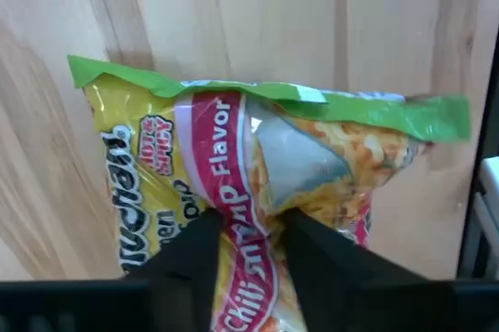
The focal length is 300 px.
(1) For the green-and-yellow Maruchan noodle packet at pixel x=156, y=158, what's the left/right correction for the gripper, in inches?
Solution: left by 1.2 in
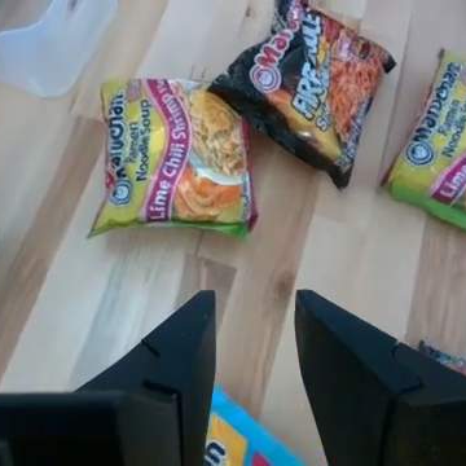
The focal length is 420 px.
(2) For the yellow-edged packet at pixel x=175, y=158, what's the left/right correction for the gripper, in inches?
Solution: left by 1.5 in
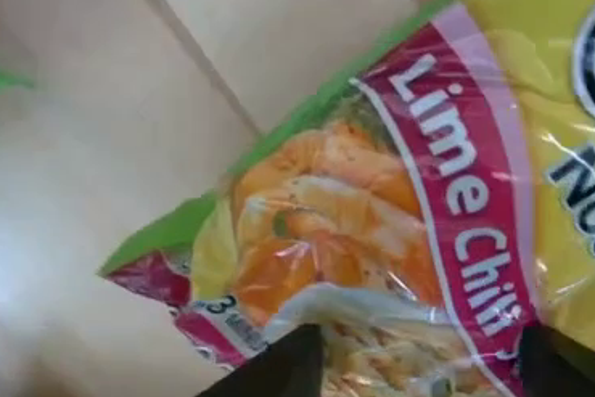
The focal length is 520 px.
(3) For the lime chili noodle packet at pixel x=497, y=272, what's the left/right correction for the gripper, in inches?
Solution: right by 0.4 in
